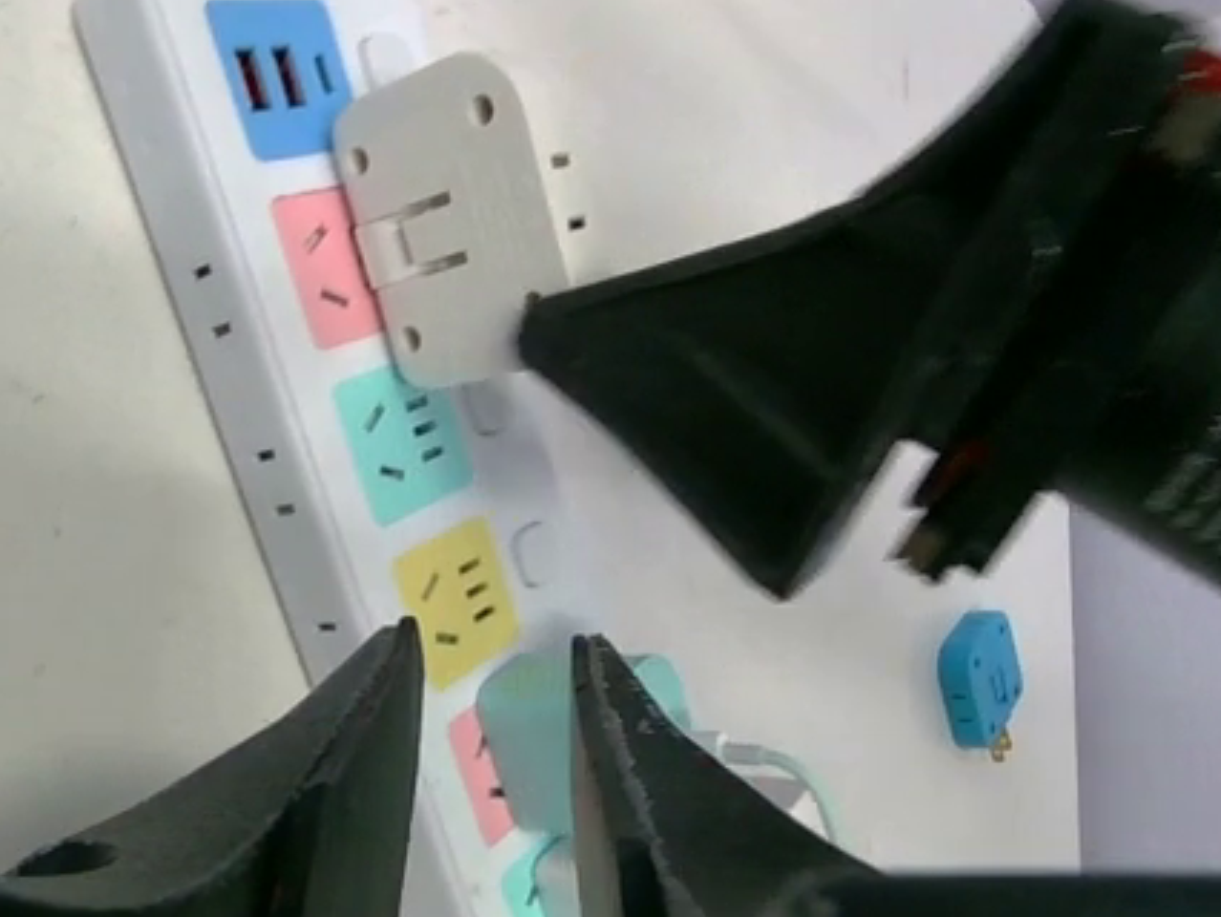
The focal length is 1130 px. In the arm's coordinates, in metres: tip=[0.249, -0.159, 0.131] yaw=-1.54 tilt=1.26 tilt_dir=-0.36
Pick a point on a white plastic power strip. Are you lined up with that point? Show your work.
White plastic power strip: pixel (399, 500)
Going straight down, the gripper lands at: (57, 680)
Offset right in the image ≈ 0.062 m
Offset up in the image ≈ 0.044 m
Image right, in the arm's axes = (cos(yaw), sin(yaw)) = (cos(-1.54), sin(-1.54)) = (0.031, -1.000)
Image up, in the arm's axes = (-sin(yaw), cos(yaw)) = (1.000, 0.031)
Move = offset right × image right + offset up × image up = 0.062 × (0.031, -1.000) + 0.044 × (1.000, 0.031) = (0.046, -0.061) m
New position = tip + move = (0.249, -0.159) + (0.046, -0.061) = (0.295, -0.220) m
Distance to move = √(0.046² + (-0.061)²) = 0.076 m
Lined up (within 0.02 m)? 0.076 ≥ 0.02, so no
